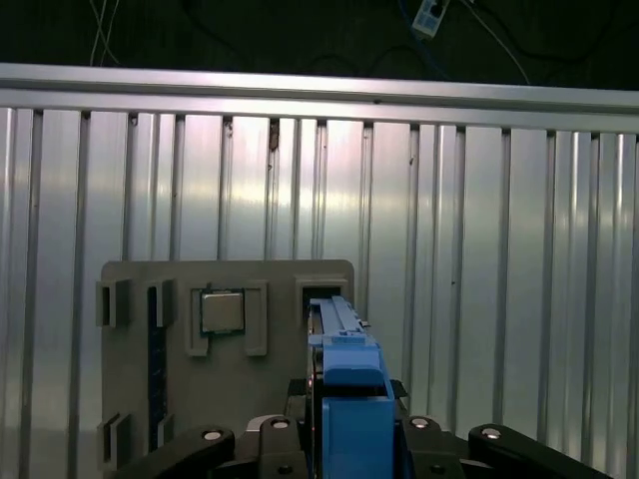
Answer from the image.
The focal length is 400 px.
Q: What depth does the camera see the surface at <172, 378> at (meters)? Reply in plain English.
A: It's 0.32 meters away.
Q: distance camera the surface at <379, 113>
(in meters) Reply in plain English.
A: Estimated at 0.34 meters.
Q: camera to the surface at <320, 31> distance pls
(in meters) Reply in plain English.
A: About 1.18 meters from the camera.
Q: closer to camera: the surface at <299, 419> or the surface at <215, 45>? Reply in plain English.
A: The surface at <299, 419> is closer.
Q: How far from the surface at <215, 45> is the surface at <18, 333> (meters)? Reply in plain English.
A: Close to 1.08 meters.
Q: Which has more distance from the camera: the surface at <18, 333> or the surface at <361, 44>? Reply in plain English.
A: The more distant is the surface at <361, 44>.
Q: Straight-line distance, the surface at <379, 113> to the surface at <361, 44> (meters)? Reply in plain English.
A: 0.98 meters
